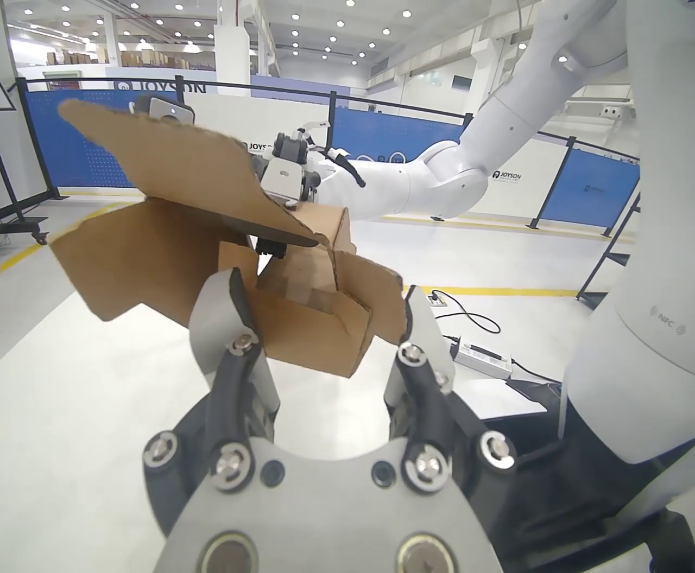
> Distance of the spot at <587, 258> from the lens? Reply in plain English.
Judging by eye, the spot at <587, 258> is 266 cm from the camera.
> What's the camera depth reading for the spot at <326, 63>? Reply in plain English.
Relative to the camera, the spot at <326, 63> sits at a depth of 568 cm.
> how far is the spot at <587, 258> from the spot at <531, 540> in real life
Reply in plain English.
Going straight from the spot at <531, 540> to the spot at <587, 258> covers 333 cm.
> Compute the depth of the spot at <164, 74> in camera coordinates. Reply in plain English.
The estimated depth of the spot at <164, 74> from the camera is 305 cm.
